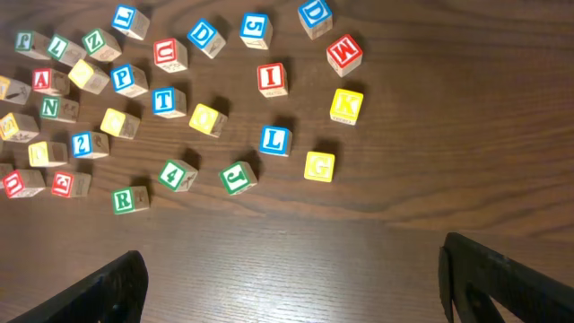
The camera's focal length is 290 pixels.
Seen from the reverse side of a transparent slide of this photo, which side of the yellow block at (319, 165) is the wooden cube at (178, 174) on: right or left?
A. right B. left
A
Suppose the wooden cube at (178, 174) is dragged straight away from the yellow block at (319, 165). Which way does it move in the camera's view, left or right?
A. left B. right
A
